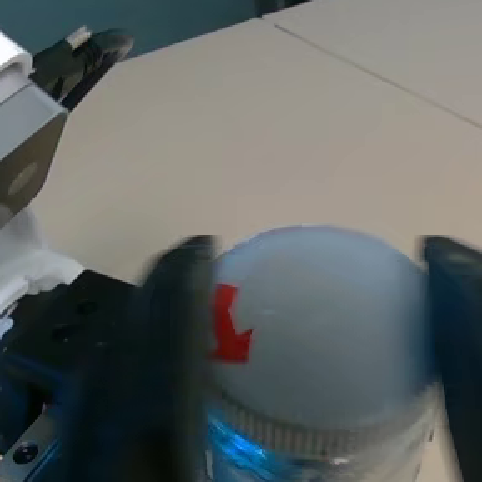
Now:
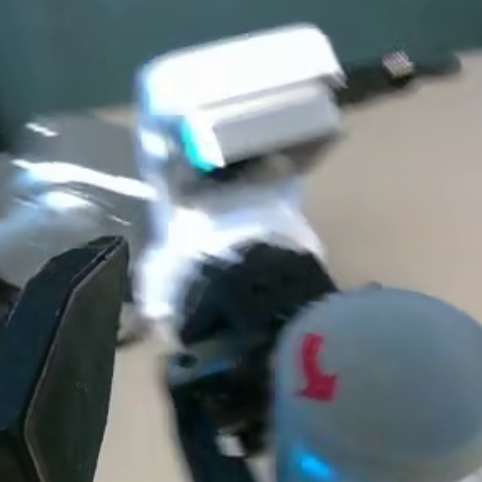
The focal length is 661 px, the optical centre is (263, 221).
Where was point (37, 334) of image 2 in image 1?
on the gripper
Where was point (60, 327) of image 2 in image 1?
on the gripper
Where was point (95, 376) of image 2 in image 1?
on the gripper
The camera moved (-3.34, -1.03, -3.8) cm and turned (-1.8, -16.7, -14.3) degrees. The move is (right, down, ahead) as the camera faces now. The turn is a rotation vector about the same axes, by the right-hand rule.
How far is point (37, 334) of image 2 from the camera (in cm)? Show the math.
Same point in image 1: it moves with the camera, so can't triangulate
Depth ≈ 8.8 cm
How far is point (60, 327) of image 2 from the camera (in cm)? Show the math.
Same point in image 1: it moves with the camera, so can't triangulate
Depth ≈ 8.9 cm
